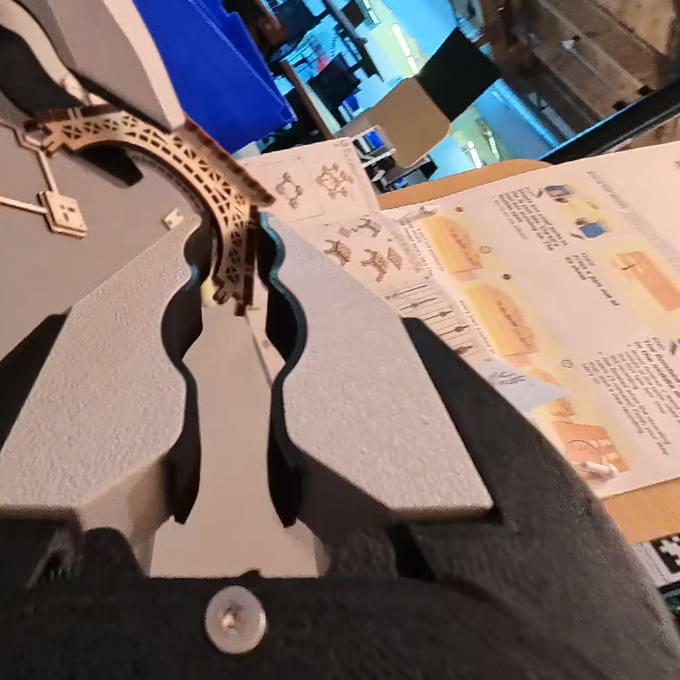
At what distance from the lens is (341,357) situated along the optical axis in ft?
0.29

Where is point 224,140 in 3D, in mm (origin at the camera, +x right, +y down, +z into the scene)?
(-130, -222, 526)

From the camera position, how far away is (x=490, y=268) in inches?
19.41

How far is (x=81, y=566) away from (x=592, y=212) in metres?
0.56

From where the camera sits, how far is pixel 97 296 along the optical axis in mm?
91

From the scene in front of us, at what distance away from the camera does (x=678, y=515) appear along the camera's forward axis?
40.8 cm

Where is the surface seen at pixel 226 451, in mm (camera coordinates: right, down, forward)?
(-70, 62, 304)

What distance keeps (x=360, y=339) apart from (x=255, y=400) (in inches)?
11.21

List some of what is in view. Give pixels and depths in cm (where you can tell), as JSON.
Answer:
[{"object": "tiny loose wooden chip", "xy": [171, 218]}, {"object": "blue bin", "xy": [205, 47], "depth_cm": 40.4}, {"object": "printed instruction sheet", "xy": [582, 312], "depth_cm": 47.3}]

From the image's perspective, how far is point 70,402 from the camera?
72mm

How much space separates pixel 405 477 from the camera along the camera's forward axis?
74 millimetres

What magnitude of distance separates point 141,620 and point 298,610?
0.01m

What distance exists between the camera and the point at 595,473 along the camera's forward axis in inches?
16.23

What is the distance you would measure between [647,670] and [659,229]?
1.771ft

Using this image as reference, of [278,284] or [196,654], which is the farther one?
[278,284]

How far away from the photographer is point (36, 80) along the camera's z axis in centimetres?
11.5
